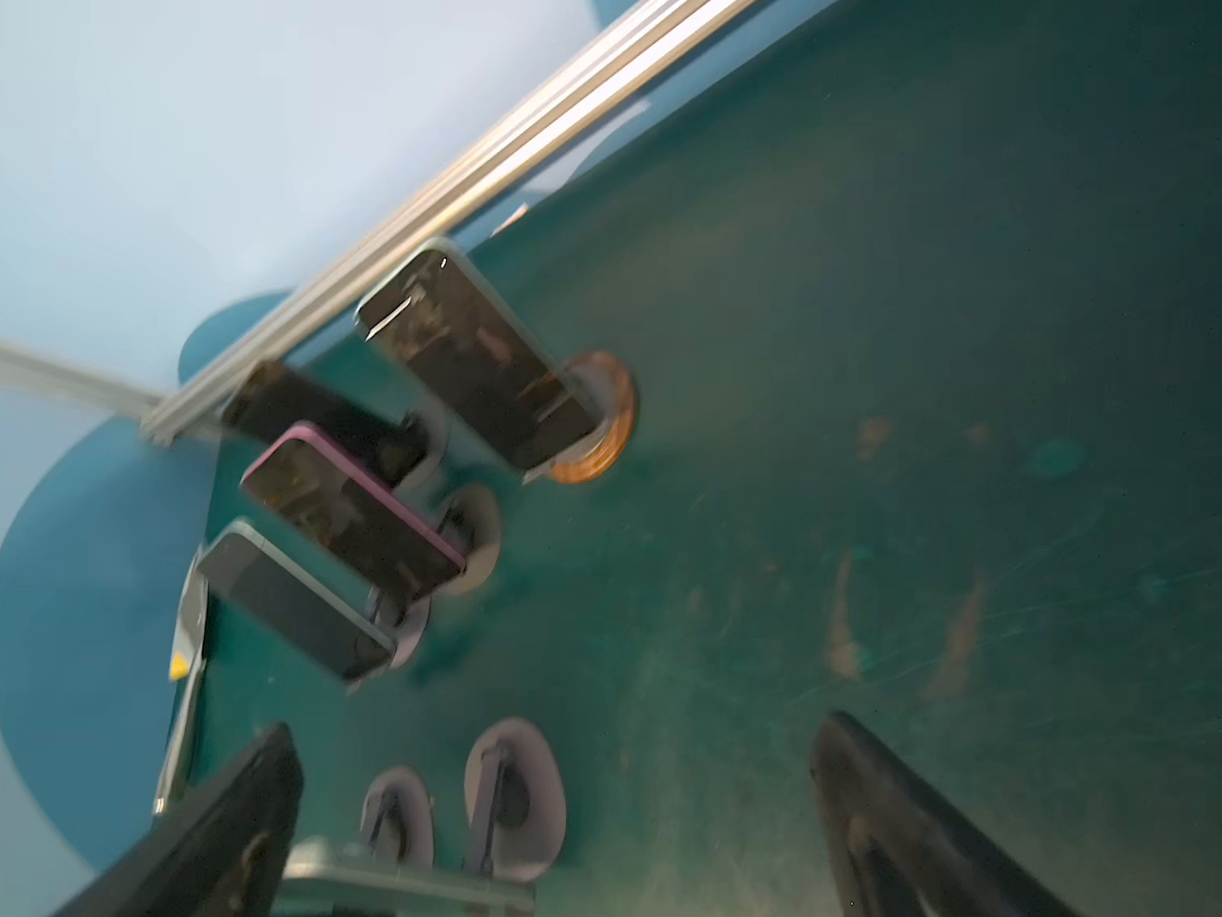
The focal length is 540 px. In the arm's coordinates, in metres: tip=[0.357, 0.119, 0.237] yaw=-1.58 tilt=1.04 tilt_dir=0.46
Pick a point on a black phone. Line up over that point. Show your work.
Black phone: at (437, 317)
Where the gripper would land: (826, 710)
Error right in the picture ≈ -0.126 m
Error up in the picture ≈ 0.185 m
Picture right, in the arm's axes = (cos(yaw), sin(yaw)) = (cos(-1.58), sin(-1.58)) = (-0.009, -1.000)
Picture up, in the arm's axes = (-sin(yaw), cos(yaw)) = (1.000, -0.009)
Move = error right * picture right + error up * picture up = -0.126 * (-0.009, -1.000) + 0.185 * (1.000, -0.009) = (0.186, 0.124) m
Goal = tip + move = (0.357, 0.119) + (0.186, 0.124) = (0.543, 0.243) m
Length of the move = sqrt(0.186^2 + 0.124^2) = 0.224 m
Lined up already (within 0.02 m)? 0.224 >= 0.02, so no
